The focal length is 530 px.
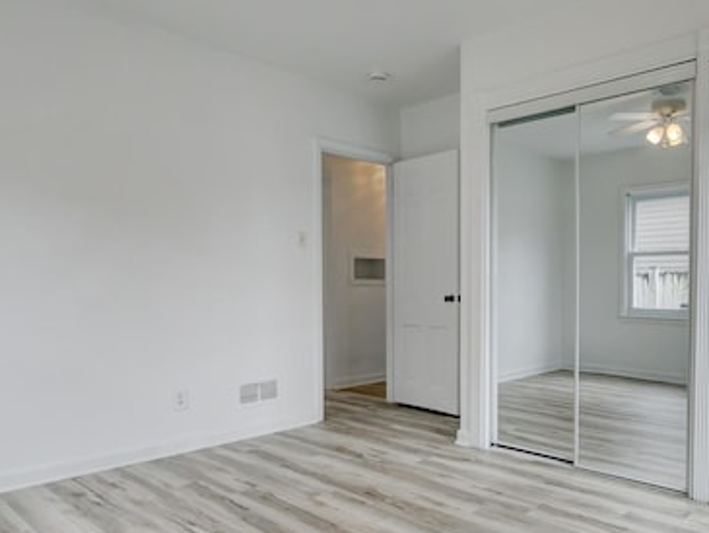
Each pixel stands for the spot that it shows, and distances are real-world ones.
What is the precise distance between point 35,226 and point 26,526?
1586mm

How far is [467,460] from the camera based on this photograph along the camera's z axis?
3323mm

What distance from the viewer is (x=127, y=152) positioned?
3.77 m

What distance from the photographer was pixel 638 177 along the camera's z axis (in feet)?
9.56

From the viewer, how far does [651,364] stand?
2868mm

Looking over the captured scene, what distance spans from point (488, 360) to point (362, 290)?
114 inches

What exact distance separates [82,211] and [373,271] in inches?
134

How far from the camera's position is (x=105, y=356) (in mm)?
3626

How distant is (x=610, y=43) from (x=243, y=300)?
3.06 m

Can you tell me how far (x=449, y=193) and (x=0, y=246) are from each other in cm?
295

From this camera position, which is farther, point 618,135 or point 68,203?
point 68,203

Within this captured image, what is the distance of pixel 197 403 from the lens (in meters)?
3.98

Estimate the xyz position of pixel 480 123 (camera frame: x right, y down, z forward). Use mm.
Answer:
(892, -987, 3625)

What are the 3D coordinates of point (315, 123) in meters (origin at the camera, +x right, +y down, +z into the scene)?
(-0.27, -1.18, 4.62)

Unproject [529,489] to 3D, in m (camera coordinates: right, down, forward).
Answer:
(0.97, 1.24, 2.79)

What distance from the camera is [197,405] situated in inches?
157

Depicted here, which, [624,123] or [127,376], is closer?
[624,123]

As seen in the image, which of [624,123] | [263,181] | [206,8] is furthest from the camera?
[263,181]

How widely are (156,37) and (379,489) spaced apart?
320 centimetres

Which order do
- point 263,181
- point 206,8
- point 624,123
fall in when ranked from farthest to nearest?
1. point 263,181
2. point 206,8
3. point 624,123

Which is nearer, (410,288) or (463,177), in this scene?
(463,177)

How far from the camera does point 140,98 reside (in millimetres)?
3827

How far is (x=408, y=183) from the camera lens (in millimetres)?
4842
